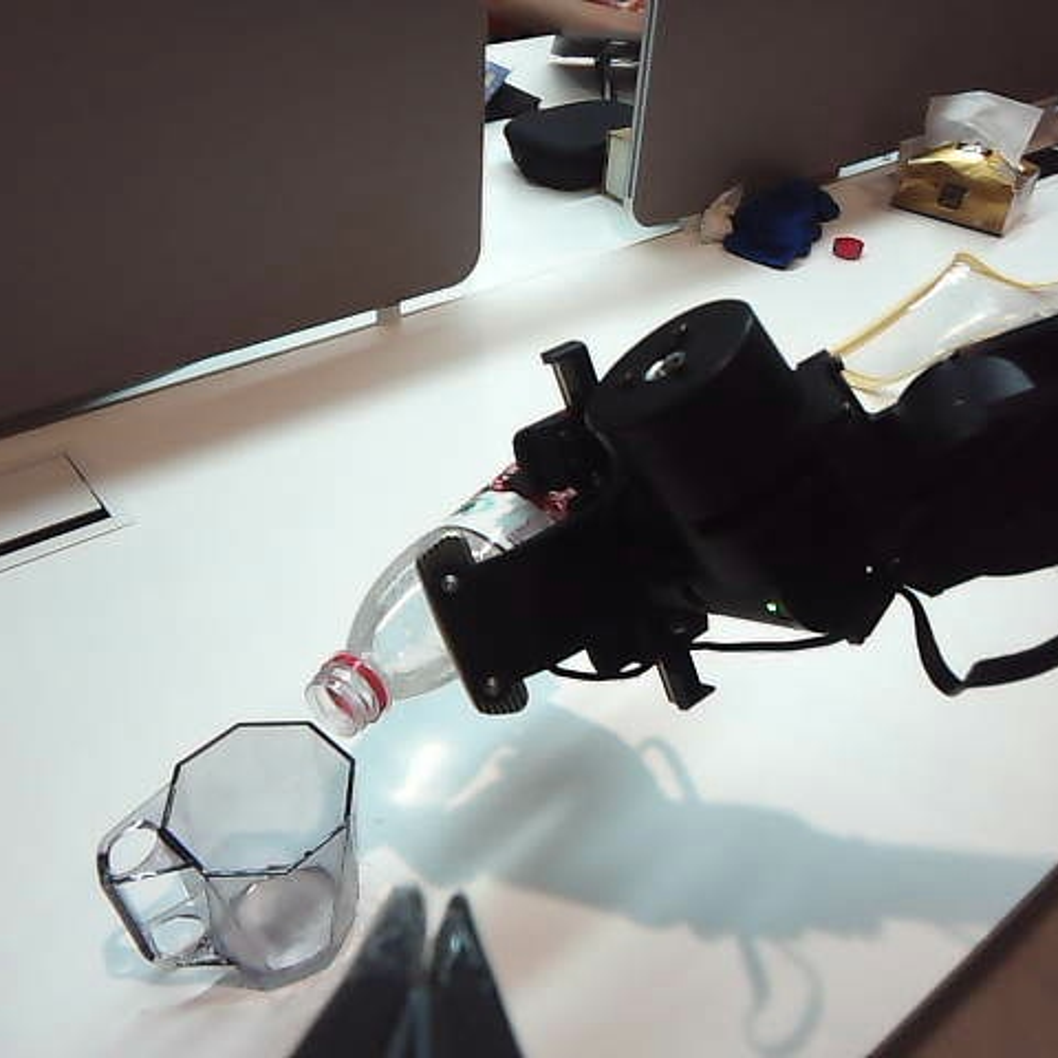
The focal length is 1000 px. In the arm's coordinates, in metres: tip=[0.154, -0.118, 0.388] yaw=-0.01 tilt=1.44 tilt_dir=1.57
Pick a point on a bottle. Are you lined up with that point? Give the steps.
Bottle: at (397, 631)
Spot straight below the gripper: below the picture
Gap right in the picture ≈ -0.050 m
Gap up in the picture ≈ 0.258 m
Picture right, in the arm's axes = (cos(yaw), sin(yaw)) = (cos(-0.01), sin(-0.01)) = (1.000, -0.010)
Picture up, in the arm's axes = (-sin(yaw), cos(yaw)) = (0.010, 1.000)
Move = gap right * picture right + gap up * picture up = -0.050 * (1.000, -0.010) + 0.258 * (0.010, 1.000) = (-0.047, 0.259) m
Goal = tip + move = (0.154, -0.118) + (-0.047, 0.259) = (0.107, 0.141) m
Length of the move = sqrt((-0.047)^2 + 0.259^2) = 0.263 m
Lined up (within 0.02 m)? 0.263 >= 0.02, so no
